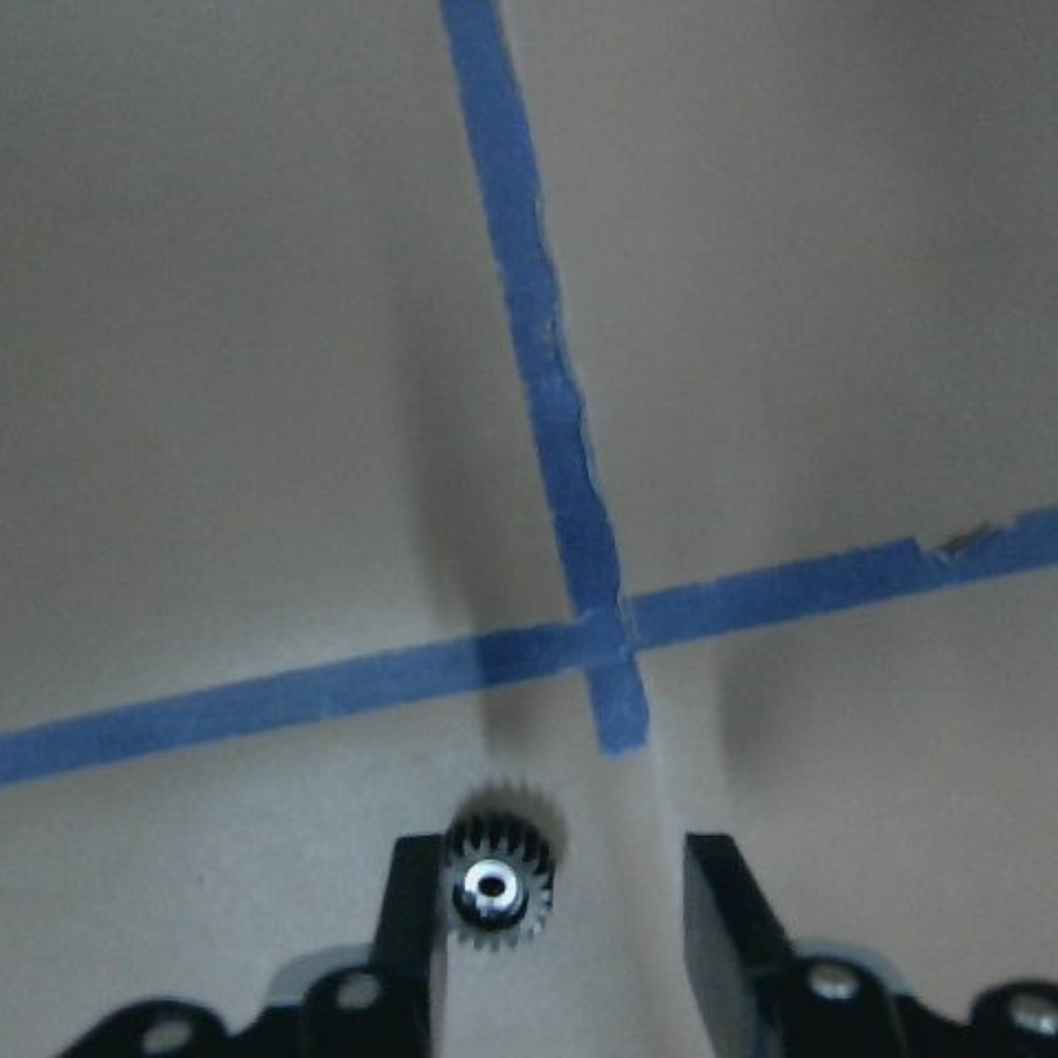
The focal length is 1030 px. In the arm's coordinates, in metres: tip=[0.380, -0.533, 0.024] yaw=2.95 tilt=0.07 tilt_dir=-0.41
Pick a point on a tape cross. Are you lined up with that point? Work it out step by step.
Tape cross: pixel (613, 640)
Where the gripper would land: (563, 830)
Error right in the picture ~ 0.010 m
Error up in the picture ~ 0.037 m
Picture right, in the arm's axes = (cos(yaw), sin(yaw)) = (cos(2.95), sin(2.95)) = (-0.982, 0.190)
Picture up, in the arm's axes = (-sin(yaw), cos(yaw)) = (-0.190, -0.982)
Move = error right * picture right + error up * picture up = 0.010 * (-0.982, 0.190) + 0.037 * (-0.190, -0.982) = (-0.017, -0.034) m
Goal = tip + move = (0.380, -0.533) + (-0.017, -0.034) = (0.363, -0.567) m
Distance to move = sqrt((-0.017)**2 + (-0.034)**2) = 0.038 m
Lined up (within 0.02 m)? 0.038 >= 0.02, so no
